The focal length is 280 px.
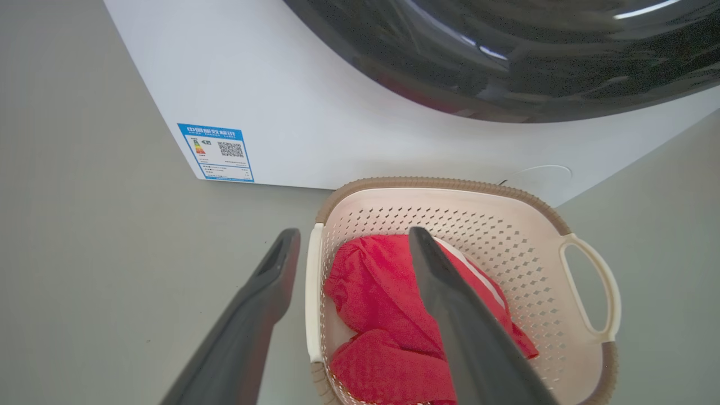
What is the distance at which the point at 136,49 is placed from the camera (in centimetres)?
23.5

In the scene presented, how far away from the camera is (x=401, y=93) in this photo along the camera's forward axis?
0.242 metres

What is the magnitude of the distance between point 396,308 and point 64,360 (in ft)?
1.303

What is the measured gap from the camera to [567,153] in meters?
0.351

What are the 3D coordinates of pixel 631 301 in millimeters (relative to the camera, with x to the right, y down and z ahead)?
(478, 189, 452)

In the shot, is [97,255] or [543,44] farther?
[97,255]

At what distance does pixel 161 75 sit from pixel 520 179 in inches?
18.43

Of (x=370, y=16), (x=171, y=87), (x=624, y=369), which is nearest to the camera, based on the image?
(x=370, y=16)

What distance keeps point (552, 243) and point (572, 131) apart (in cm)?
13.7

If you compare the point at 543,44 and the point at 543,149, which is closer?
the point at 543,44

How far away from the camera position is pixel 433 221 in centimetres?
37.9

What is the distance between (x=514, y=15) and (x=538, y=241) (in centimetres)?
27.6

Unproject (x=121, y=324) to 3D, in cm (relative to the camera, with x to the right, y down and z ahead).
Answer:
(-29.5, 16.5, 33.2)

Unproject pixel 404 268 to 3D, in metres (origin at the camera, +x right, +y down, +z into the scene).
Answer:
(0.057, 0.092, 0.337)

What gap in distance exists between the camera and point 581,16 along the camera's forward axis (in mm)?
193

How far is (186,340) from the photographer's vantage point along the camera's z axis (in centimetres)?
33.5

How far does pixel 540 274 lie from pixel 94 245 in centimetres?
60.7

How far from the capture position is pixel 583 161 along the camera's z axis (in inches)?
14.50

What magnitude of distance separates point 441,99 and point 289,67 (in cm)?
13.9

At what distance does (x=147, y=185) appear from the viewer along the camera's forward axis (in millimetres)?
426

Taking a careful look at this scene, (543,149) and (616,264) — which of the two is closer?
(543,149)

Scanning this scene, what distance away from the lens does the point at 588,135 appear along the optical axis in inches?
12.56

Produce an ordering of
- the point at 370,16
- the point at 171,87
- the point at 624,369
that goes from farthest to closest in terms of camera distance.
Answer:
1. the point at 624,369
2. the point at 171,87
3. the point at 370,16
